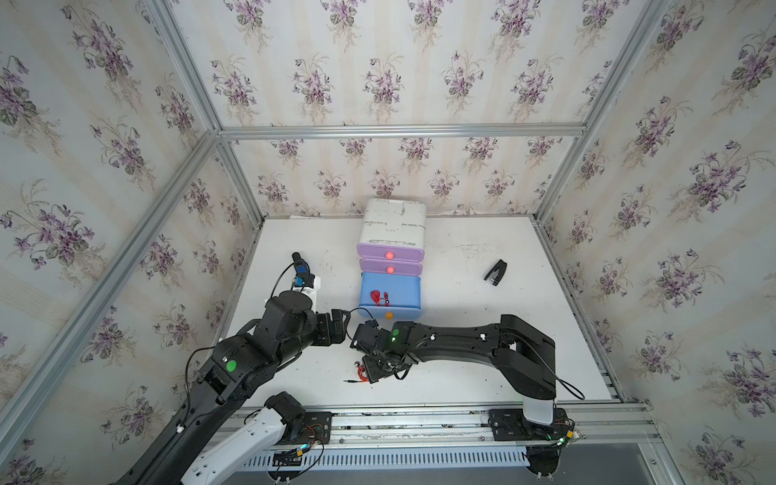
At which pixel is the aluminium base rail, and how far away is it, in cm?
(608, 426), 76.5 cm
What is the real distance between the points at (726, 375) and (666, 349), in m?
0.13
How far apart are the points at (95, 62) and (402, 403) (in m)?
1.02
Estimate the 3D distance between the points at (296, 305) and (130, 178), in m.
0.53
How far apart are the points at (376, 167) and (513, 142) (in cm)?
49.1
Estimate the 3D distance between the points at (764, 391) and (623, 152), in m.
0.62
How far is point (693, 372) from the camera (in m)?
0.67
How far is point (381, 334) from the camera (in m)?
0.66
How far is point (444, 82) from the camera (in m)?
0.89
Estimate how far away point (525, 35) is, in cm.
79.7
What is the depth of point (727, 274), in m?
0.62
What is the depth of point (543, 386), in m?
0.45
